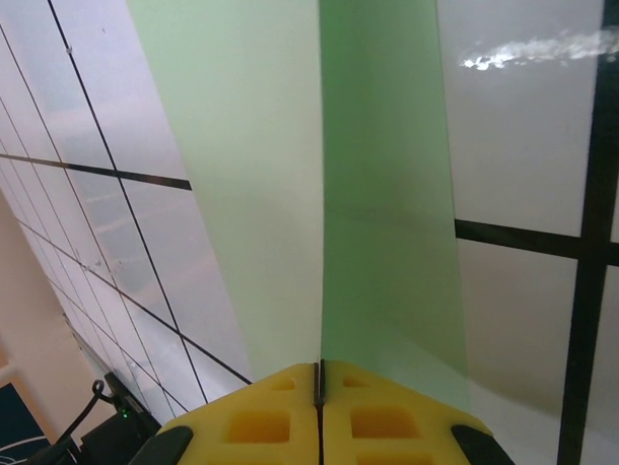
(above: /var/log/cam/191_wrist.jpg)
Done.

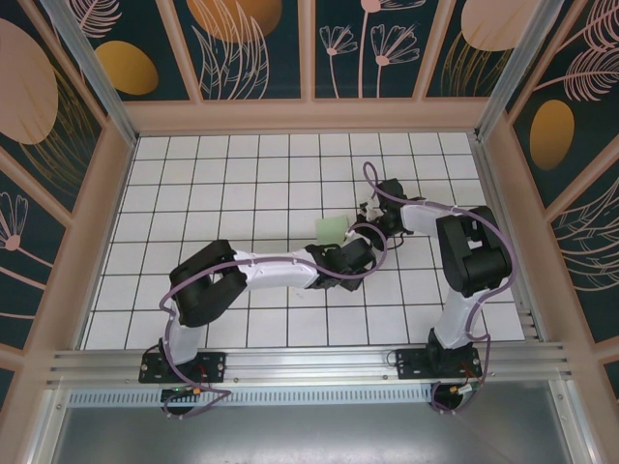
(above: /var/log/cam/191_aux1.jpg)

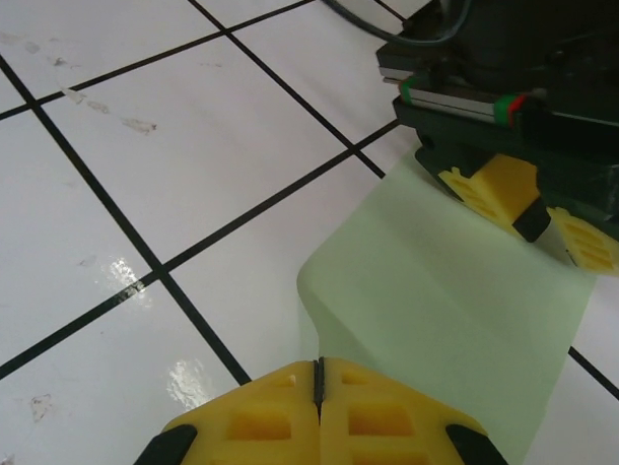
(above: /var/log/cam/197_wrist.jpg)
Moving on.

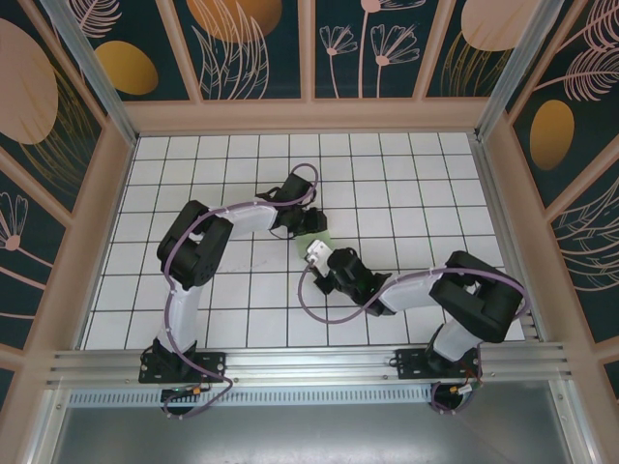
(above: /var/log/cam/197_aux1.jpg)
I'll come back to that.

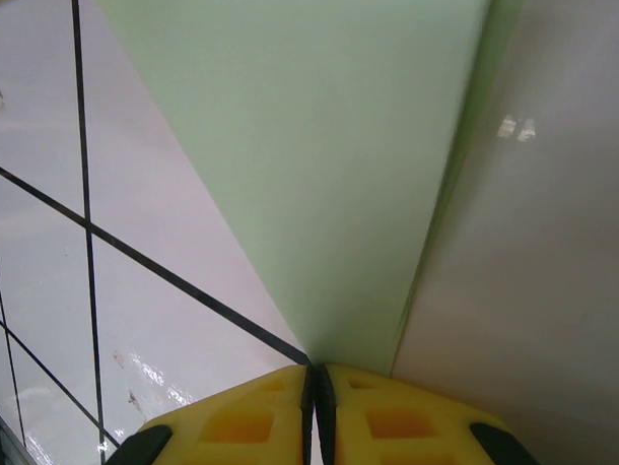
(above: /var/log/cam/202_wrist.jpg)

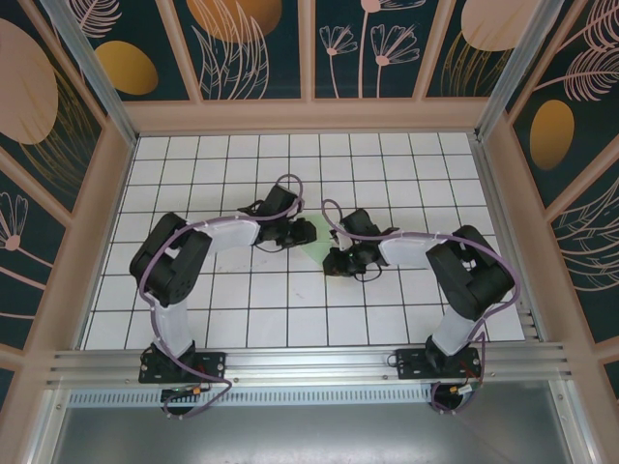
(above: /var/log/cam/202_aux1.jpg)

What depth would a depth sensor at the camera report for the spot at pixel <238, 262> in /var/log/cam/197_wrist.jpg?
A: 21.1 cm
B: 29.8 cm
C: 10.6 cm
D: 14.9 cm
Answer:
D
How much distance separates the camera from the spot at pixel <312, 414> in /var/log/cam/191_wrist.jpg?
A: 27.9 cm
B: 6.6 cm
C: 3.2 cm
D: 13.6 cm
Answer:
B
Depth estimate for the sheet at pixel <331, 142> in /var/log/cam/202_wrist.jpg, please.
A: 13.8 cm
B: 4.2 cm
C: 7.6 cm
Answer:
C
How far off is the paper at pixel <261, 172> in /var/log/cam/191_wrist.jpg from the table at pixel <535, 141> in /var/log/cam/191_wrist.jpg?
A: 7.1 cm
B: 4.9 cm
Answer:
A
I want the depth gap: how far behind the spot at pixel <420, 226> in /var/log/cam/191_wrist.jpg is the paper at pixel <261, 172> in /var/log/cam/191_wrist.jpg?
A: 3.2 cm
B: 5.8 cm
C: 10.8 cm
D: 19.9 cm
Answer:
A
